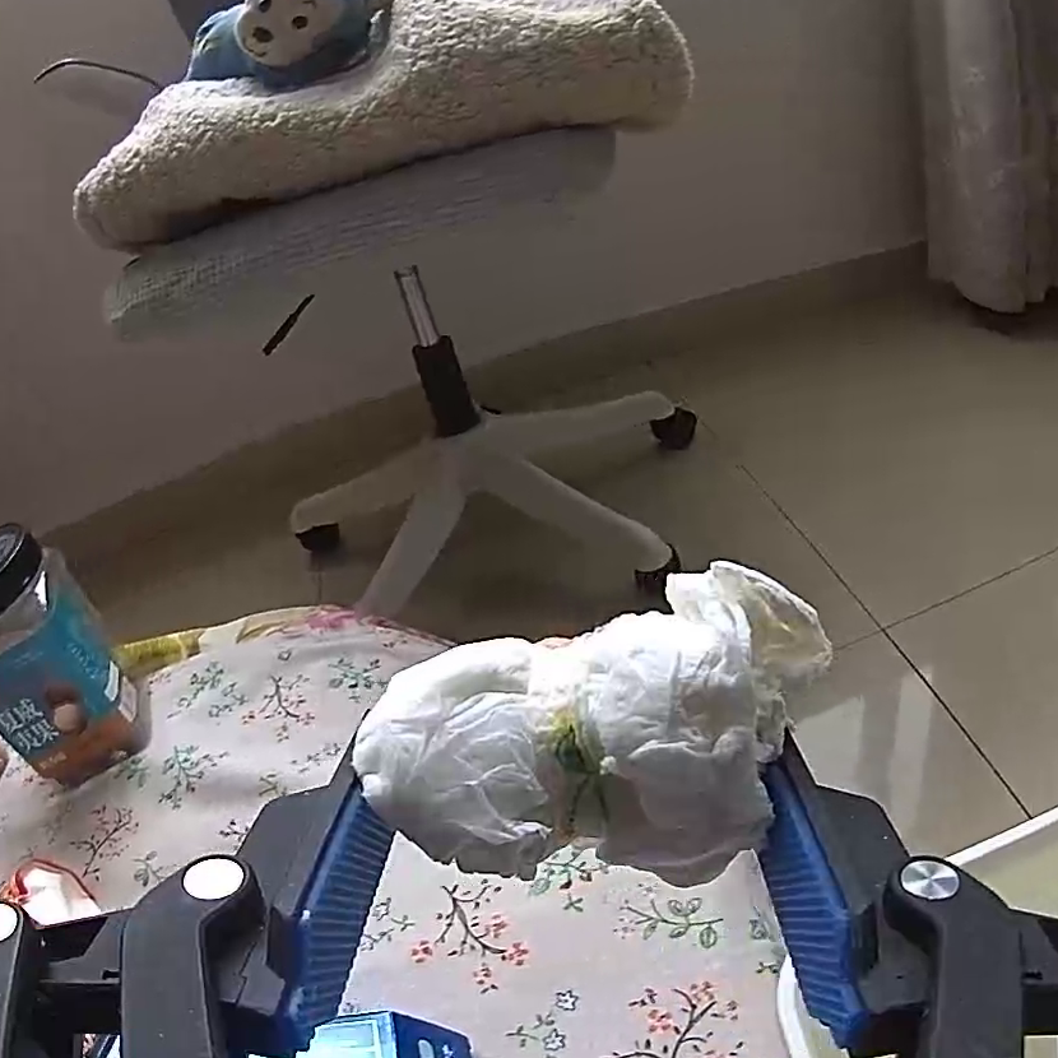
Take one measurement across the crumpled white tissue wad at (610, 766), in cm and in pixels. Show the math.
Real size ≈ 3.5 cm
Opposite edges: (568, 638), (645, 872)
Size in pixels = sqrt((645 - 568)^2 + (872 - 638)^2) = 246 px
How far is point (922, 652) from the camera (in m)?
0.708
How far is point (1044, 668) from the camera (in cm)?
64.9
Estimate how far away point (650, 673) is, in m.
0.102
